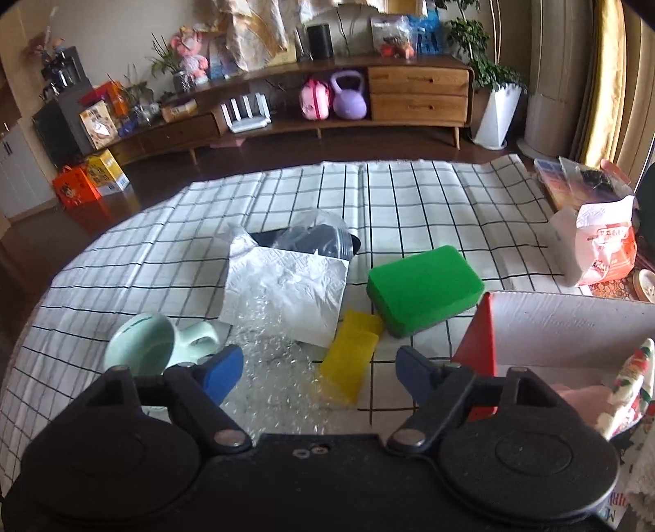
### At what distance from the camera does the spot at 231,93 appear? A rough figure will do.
The spot at 231,93 sits 145 centimeters from the camera.

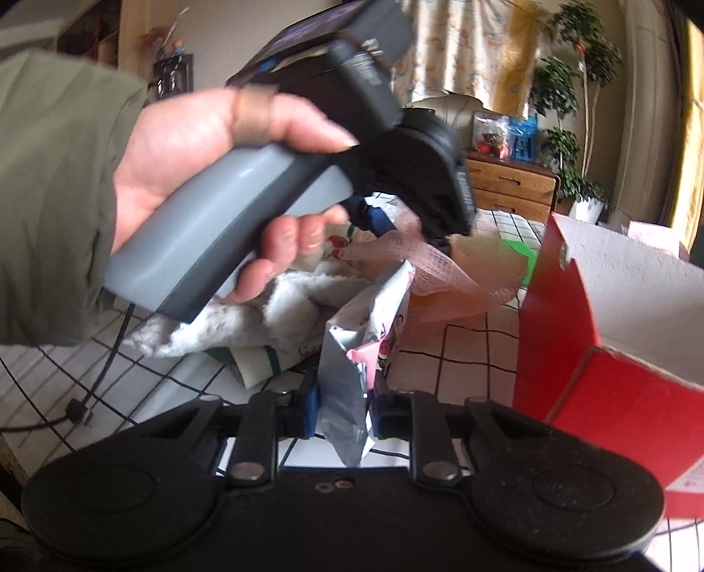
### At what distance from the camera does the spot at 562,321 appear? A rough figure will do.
The spot at 562,321 sits 16 centimeters from the camera.

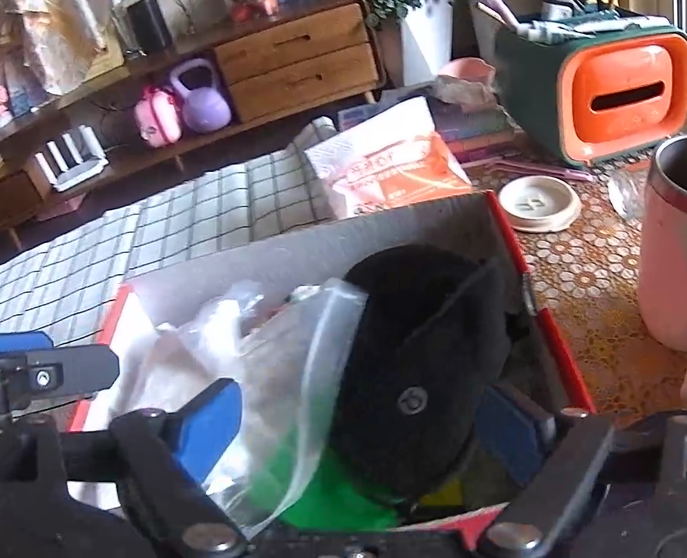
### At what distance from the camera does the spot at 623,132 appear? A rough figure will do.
The spot at 623,132 sits 46 centimeters from the camera.

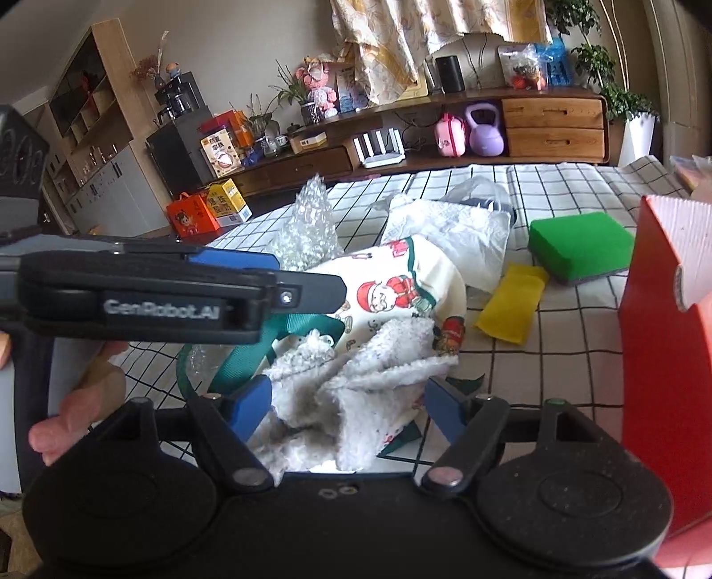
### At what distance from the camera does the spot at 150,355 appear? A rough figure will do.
The spot at 150,355 sits 38 centimeters from the camera.

